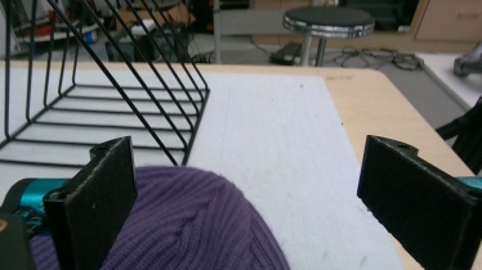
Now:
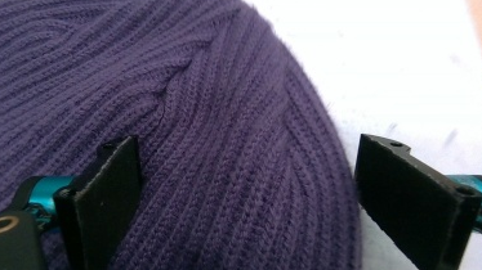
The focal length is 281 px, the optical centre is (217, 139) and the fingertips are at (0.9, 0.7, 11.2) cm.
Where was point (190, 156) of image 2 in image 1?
out of view
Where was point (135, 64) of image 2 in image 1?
[165, 216]
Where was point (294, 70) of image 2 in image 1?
[257, 218]
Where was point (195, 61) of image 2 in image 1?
[199, 214]
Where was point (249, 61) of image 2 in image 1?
[230, 213]
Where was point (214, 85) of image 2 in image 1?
[210, 228]
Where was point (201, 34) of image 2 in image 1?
[203, 198]
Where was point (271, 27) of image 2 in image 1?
[243, 194]
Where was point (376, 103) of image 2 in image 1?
[313, 239]
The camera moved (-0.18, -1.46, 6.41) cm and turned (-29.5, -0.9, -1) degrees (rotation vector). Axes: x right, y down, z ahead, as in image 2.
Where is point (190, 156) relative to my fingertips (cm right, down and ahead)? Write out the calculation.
Match in image 1: out of view, so can't triangulate
Depth by eye ≈ 9.2 cm
Right of the camera = (x − centre x) × depth / focal length = (190 − 217) × 9.2 / 281 = -0.9 cm
Down from the camera = (y − centre y) × depth / focal length = (156 − 139) × 9.2 / 281 = 0.6 cm
From the fingertips = (right, down, depth) − fingertips = (-0.9, 0.6, 9.2) − (0.9, 0.7, 11.2) = (-1.8, -0.1, -2.0) cm
Between the fingers? yes
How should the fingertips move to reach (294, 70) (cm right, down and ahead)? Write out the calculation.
Match in image 1: (257, 218)
Lens distortion: small
Without the rotation = (257, 218) rotated by (29.5, 0.9, 1) degrees = (261, 71)
Parallax in x = 261 − 294 = -33 px
Pixels from centre = 261 − 217 = 44 px
Depth = (focal length × move right − pixels from centre × move ahead) / parallax = (281 × (-0.18) − 44 × 6.41) / (-33) = (-50.58 − 282.04) / (-33) = -332.62 / (-33) = 10.1 cm
Right of the camera = (x − centre x) × depth / focal length = (294 − 217) × 10.1 / 281 = 2.8 cm
Down from the camera = (y − centre y) × depth / focal length = (70 − 139) × 10.1 / 281 = -2.5 cm
From the fingertips = (right, down, depth) − fingertips = (2.8, -2.5, 10.1) − (0.9, 0.7, 11.2) = (1.9, -3.2, -1.1) cm
Between the fingers? no
